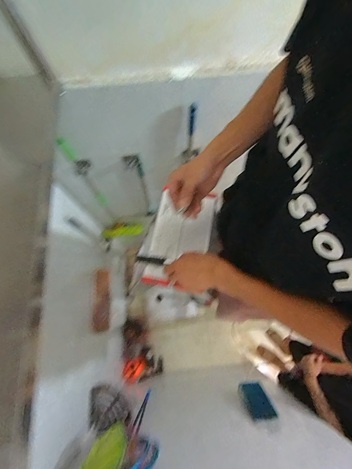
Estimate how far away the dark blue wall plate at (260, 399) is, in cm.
111.3
